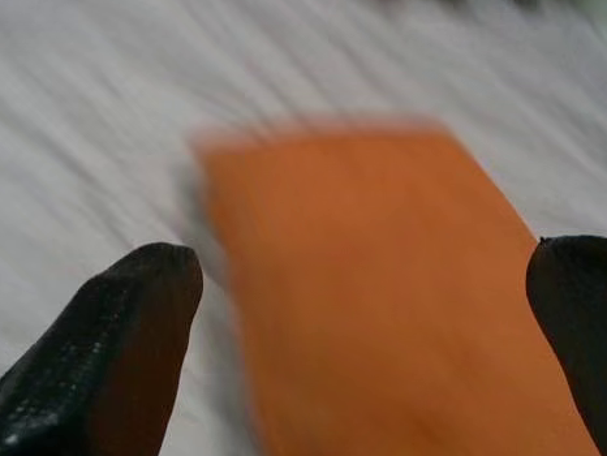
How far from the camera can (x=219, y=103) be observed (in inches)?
20.29

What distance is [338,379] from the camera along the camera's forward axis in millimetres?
250

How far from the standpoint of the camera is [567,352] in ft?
0.290

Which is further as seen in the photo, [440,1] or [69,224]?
[440,1]

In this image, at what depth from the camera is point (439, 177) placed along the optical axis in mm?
362

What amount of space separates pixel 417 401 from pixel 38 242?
0.890 feet

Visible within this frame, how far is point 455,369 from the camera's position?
0.241 m

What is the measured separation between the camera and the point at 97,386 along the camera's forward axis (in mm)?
62

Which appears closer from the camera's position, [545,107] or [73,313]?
[73,313]

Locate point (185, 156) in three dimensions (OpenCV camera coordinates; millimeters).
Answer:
(-100, -61, 455)

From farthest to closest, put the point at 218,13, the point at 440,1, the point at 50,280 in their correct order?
the point at 440,1
the point at 218,13
the point at 50,280

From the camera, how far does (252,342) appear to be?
294 millimetres

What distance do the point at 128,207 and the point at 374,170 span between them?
187mm

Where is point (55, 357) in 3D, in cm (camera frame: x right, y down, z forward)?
(-3.0, 1.6, 6.5)

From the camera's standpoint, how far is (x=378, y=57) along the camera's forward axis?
65.9cm

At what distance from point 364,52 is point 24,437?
0.659 metres

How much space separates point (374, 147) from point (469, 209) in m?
0.084

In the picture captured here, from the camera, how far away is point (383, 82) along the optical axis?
622 mm

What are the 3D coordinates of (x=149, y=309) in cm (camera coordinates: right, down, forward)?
(-2.2, 1.2, 7.8)

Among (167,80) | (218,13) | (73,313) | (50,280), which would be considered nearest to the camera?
(73,313)

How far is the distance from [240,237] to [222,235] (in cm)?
2.3

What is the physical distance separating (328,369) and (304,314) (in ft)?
0.115

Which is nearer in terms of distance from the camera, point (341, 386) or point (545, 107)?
point (341, 386)
